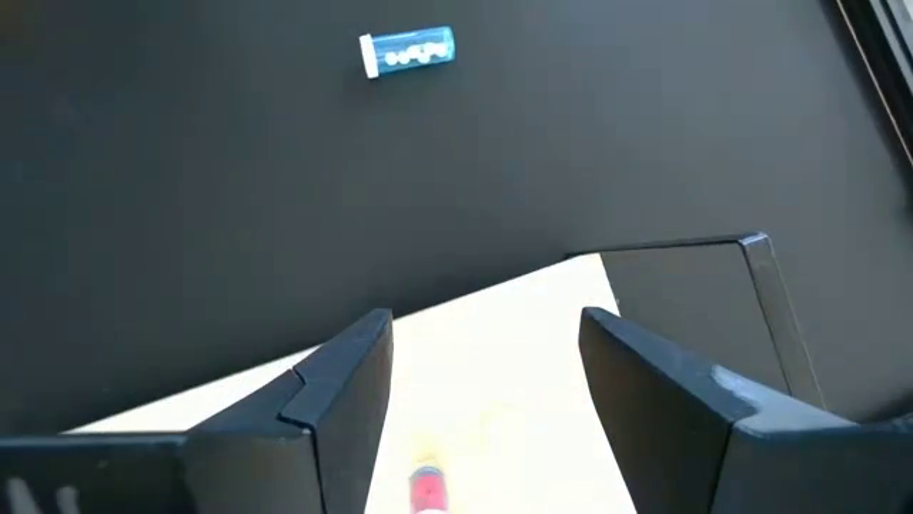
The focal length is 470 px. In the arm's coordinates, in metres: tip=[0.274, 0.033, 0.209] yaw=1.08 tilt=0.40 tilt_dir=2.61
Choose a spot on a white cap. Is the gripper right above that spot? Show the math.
White cap: pixel (368, 56)
Going straight down, the gripper lands at: (467, 300)
Gap right in the image ≈ -0.065 m
Gap up in the image ≈ 0.160 m
Image right, in the arm's axes = (cos(yaw), sin(yaw)) = (cos(1.08), sin(1.08)) = (0.471, 0.882)
Image up, in the arm's axes = (-sin(yaw), cos(yaw)) = (-0.882, 0.471)
Move = gap right × image right + gap up × image up = -0.065 × (0.471, 0.882) + 0.160 × (-0.882, 0.471) = (-0.172, 0.018) m
New position = tip + move = (0.274, 0.033) + (-0.172, 0.018) = (0.102, 0.051) m
Length of the move = √((-0.172)² + 0.018²) = 0.173 m
Lined up (within 0.02 m)? 0.173 ≥ 0.02, so no
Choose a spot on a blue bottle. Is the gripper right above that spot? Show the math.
Blue bottle: pixel (404, 50)
Going straight down, the gripper lands at: (467, 300)
Gap right in the image ≈ -0.042 m
Gap up in the image ≈ 0.166 m
Image right, in the arm's axes = (cos(yaw), sin(yaw)) = (cos(1.08), sin(1.08)) = (0.471, 0.882)
Image up, in the arm's axes = (-sin(yaw), cos(yaw)) = (-0.882, 0.471)
Move = gap right × image right + gap up × image up = -0.042 × (0.471, 0.882) + 0.166 × (-0.882, 0.471) = (-0.166, 0.041) m
New position = tip + move = (0.274, 0.033) + (-0.166, 0.041) = (0.108, 0.074) m
Length of the move = √((-0.166)² + 0.041²) = 0.171 m
Lined up (within 0.02 m)? 0.171 ≥ 0.02, so no
